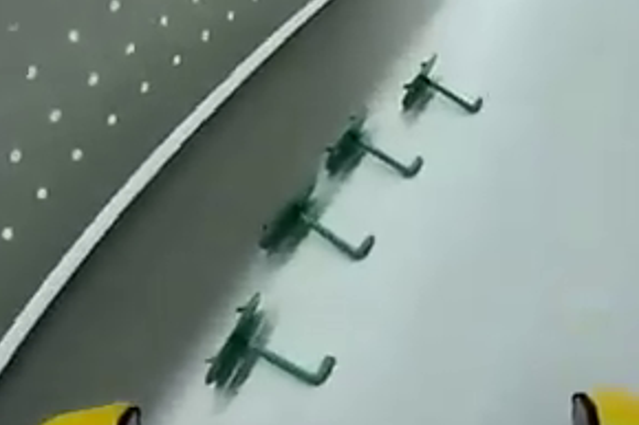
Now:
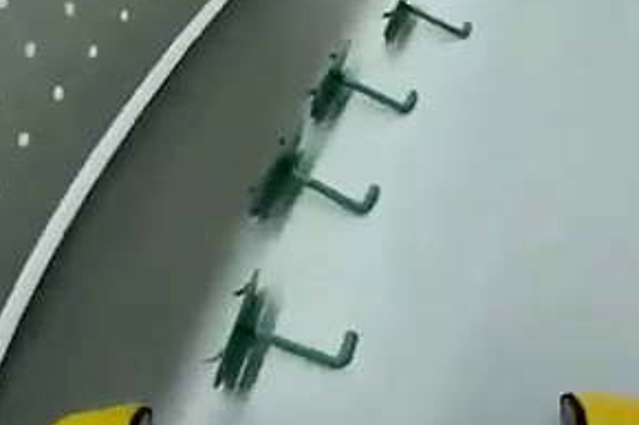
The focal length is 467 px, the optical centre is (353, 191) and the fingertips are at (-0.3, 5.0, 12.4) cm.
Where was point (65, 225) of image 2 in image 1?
[78, 261]
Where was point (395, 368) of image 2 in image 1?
[376, 390]
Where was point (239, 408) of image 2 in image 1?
[225, 409]
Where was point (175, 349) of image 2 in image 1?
[173, 354]
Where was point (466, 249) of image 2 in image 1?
[448, 298]
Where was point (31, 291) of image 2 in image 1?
[38, 316]
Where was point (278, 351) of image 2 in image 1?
[266, 363]
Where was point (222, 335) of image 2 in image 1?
[219, 341]
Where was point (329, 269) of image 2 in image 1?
[323, 302]
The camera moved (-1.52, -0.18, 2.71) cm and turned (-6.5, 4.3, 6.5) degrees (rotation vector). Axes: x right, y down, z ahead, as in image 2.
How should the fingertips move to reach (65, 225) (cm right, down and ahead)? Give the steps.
Same point in image 1: (78, 261)
Lens distortion: too large to triangulate
Depth ≈ 18.7 cm
Right of the camera ≈ -13.4 cm
Down from the camera ≈ 1.6 cm
Offset = (right, down, depth) − fingertips = (-13.4, 1.6, 18.7) − (-0.3, 5.0, 12.4) = (-13.1, -3.4, 6.3) cm
Would the fingertips close on that exact spot? no
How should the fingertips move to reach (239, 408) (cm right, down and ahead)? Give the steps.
Same point in image 1: (225, 409)
Lens distortion: too large to triangulate
Depth ≈ 14.9 cm
Right of the camera ≈ -4.1 cm
Down from the camera ≈ 7.7 cm
Offset = (right, down, depth) − fingertips = (-4.1, 7.7, 14.9) − (-0.3, 5.0, 12.4) = (-3.8, 2.7, 2.5) cm
Would the fingertips close on that exact spot? no
